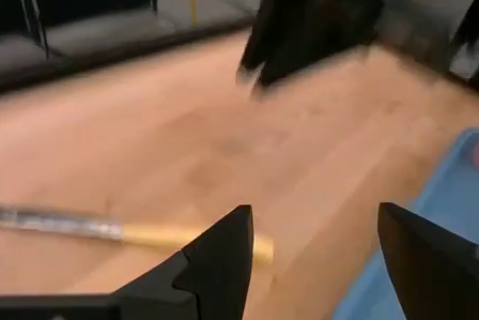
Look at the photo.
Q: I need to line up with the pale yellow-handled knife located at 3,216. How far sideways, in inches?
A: 7.9 inches left, roughly.
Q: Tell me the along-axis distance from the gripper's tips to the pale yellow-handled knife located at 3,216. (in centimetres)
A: The pale yellow-handled knife located at 3,216 is 10.8 centimetres ahead.
